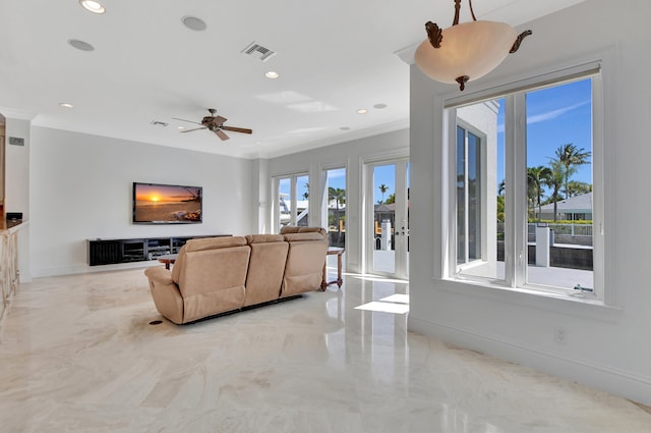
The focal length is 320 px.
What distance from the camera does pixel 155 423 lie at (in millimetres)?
1854

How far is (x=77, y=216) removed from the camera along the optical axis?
6238 mm

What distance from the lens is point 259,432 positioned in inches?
70.5

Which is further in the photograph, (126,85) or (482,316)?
(126,85)

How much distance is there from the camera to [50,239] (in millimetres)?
5949

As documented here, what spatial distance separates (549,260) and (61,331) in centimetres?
470

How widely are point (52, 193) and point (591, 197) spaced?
26.4 feet

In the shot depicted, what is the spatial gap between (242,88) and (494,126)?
3.04m

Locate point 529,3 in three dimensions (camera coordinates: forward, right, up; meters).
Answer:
(2.42, 1.56, 1.63)

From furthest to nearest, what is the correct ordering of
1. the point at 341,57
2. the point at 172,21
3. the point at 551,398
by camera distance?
the point at 341,57 → the point at 172,21 → the point at 551,398

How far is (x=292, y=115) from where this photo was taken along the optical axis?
207 inches

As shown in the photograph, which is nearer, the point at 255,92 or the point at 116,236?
the point at 255,92

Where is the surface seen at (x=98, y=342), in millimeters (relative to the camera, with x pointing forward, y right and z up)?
(2965, -2139, -1187)

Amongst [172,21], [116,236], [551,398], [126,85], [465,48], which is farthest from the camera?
[116,236]

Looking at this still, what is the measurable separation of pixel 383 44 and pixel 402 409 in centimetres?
309

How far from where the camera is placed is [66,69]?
3.61 metres

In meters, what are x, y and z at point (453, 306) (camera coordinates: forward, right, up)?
(3.01, 1.22, -0.86)

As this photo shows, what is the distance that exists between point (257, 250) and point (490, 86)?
9.59 feet

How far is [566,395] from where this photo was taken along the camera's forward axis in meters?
2.16

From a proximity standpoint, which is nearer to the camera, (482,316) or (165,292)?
(482,316)

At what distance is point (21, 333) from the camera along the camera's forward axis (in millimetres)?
3156

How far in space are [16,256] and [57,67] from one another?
132 inches

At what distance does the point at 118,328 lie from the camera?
10.9ft
